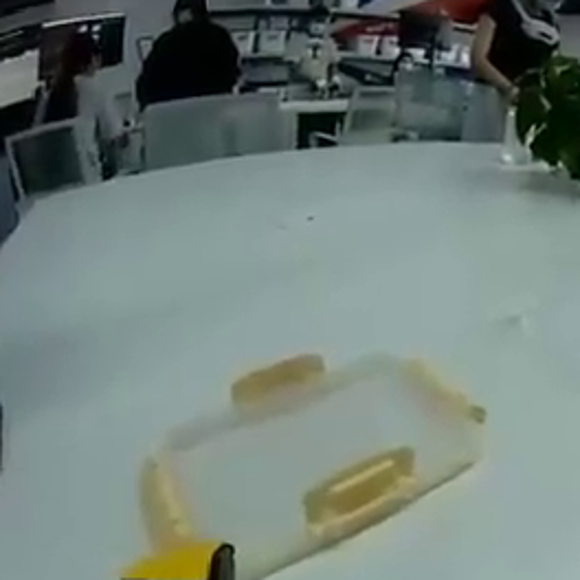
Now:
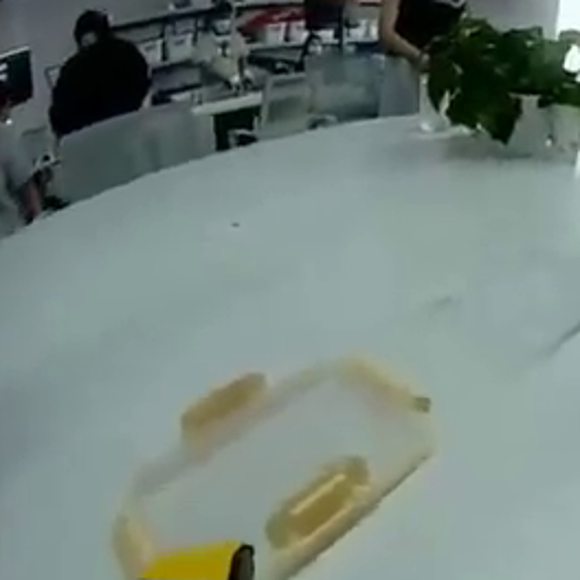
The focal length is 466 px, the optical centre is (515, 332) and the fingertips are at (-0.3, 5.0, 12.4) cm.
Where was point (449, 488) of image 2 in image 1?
[492, 496]
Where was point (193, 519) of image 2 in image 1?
[227, 479]
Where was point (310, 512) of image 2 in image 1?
[350, 493]
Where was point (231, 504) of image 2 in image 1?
[270, 470]
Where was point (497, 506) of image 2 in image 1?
[537, 520]
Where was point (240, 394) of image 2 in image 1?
[295, 372]
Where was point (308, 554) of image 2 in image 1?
[343, 533]
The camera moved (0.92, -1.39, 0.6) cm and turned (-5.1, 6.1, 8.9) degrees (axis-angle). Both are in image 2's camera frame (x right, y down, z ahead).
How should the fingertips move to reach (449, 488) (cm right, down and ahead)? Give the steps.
Same point in image 1: (492, 496)
Lens distortion: small
Without the rotation = (492, 496) rotated by (5.1, -6.1, -8.9) degrees = (465, 457)
Disparity in y = 457 - 488 = -31 px
Pixels from centre = 457 - 332 = 125 px
Depth = (focal length × move down - pixels from centre × move ahead) / disparity = (466 × (-1.39) - 125 × 0.6) / (-31) = (-647.74 - 75) / (-31) = -722.74 / (-31) = 23.3 cm
Right of the camera ≈ -3.4 cm
Down from the camera ≈ 8.2 cm
Offset = (right, down, depth) - fingertips = (-3.4, 8.2, 23.3) - (-0.3, 5.0, 12.4) = (-3.1, 3.2, 10.9) cm
Would the fingertips close on that exact spot? no
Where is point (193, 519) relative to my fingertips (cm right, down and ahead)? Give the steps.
Same point in image 1: (227, 479)
Lens distortion: too large to triangulate
Depth by eye ≈ 18.8 cm
Right of the camera ≈ -17.0 cm
Down from the camera ≈ 9.9 cm
Offset = (right, down, depth) - fingertips = (-17.0, 9.9, 18.8) - (-0.3, 5.0, 12.4) = (-16.7, 4.9, 6.4) cm
Would the fingertips close on that exact spot? no
